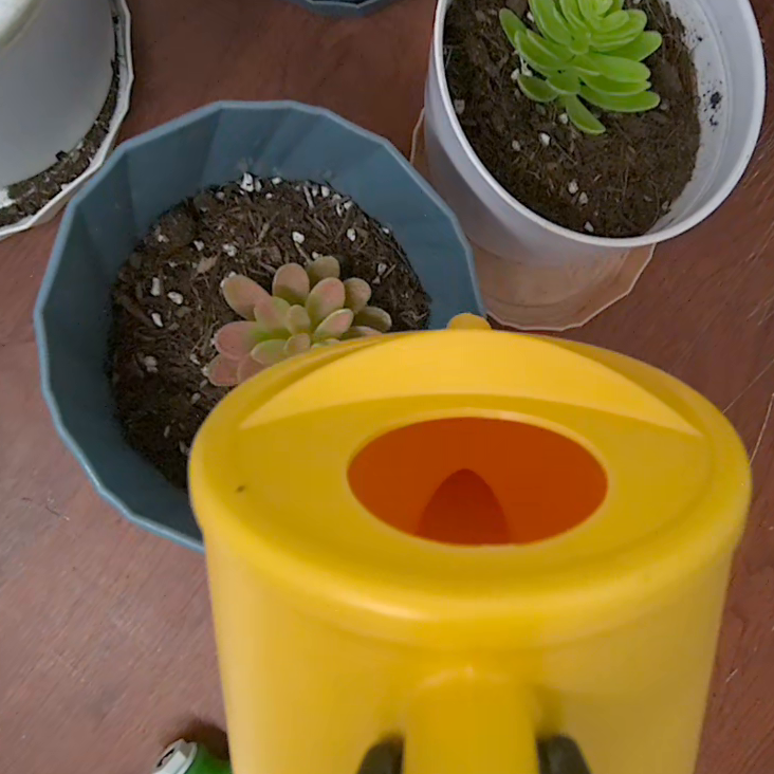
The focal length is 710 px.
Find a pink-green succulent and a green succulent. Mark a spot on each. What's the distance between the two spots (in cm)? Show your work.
Pink-green succulent: pixel (314, 310), depth: about 25.3 cm
Green succulent: pixel (583, 55), depth: about 27.1 cm
Gap across the image: about 13.5 cm
Depth gap = 27.1 - 25.3 = 1.8 cm
Distance = sqrt(gap across the image^2 + depth gap^2) = sqrt(13.5^2 + 1.8^2) = 13.6 cm
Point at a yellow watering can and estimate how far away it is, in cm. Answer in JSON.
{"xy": [427, 596], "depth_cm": 7.3}
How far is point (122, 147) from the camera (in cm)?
21.8
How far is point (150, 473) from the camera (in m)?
0.25
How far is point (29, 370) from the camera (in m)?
0.32
